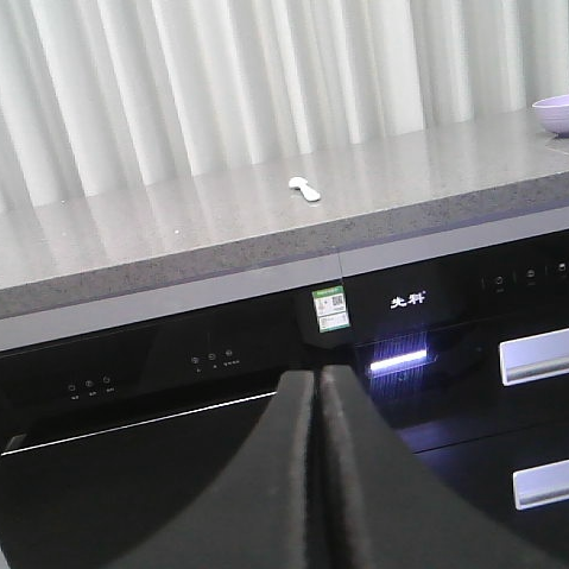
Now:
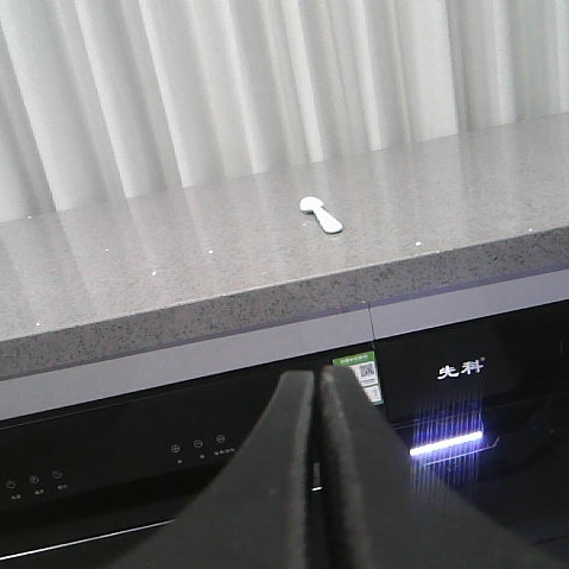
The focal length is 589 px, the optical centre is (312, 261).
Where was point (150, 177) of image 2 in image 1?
[164, 168]
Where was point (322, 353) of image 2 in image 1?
[303, 288]
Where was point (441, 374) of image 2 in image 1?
[393, 304]
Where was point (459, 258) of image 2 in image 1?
[402, 213]
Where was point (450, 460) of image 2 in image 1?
[401, 372]
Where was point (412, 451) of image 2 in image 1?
[372, 366]
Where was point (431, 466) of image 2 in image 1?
[386, 377]
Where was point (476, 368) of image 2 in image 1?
[420, 299]
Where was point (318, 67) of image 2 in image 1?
[306, 74]
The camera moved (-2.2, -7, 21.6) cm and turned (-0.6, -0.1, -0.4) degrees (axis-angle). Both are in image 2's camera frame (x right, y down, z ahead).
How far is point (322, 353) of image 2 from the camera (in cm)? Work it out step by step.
Match in image 1: (303, 288)
Lens distortion: small
With the camera's turn undone = (303, 288) rotated by (0.6, 0.1, 0.4) degrees = (304, 282)
Shift in y = 282 - 353 = -71 px
Pixels from centre = 282 - 261 = 21 px
Depth = (focal length · move down - pixels from centre · move ahead) / shift = (589 · (-7) - 21 · 21.6) / (-71) = (-4123 - 453.6) / (-71) = -4576.6 / (-71) = 64.5 cm
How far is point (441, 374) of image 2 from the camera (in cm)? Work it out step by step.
Match in image 1: (393, 304)
Lens distortion: small
With the camera's turn undone = (393, 304) rotated by (0.6, 0.1, 0.4) degrees = (394, 298)
Shift in y = 298 - 374 = -76 px
Pixels from centre = 298 - 261 = 37 px
Depth = (focal length · move down - pixels from centre · move ahead) / shift = (589 · (-7) - 37 · 21.6) / (-76) = (-4123 - 799.2) / (-76) = -4922.2 / (-76) = 64.8 cm
